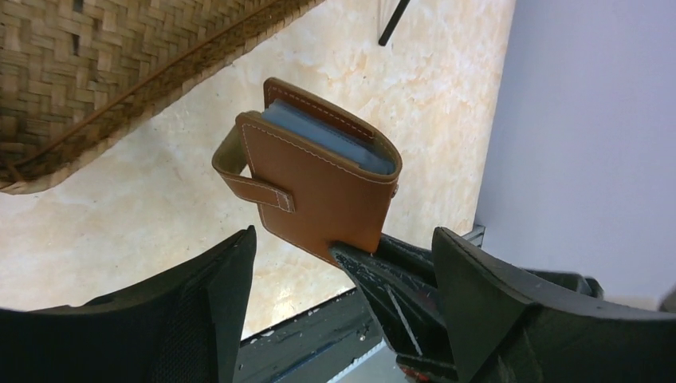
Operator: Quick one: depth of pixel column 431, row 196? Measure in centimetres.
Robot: Estimated at 56.1 cm.
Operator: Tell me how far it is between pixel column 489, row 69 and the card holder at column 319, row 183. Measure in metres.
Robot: Somewhere around 0.580 m.
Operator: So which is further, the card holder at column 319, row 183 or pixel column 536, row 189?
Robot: Pixel column 536, row 189, it's more distant.
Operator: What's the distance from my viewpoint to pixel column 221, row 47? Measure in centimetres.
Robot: 22.1 cm, roughly.
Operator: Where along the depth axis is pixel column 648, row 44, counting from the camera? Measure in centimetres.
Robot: Roughly 56.0 cm from the viewpoint.
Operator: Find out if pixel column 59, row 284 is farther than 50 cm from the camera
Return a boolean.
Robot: False
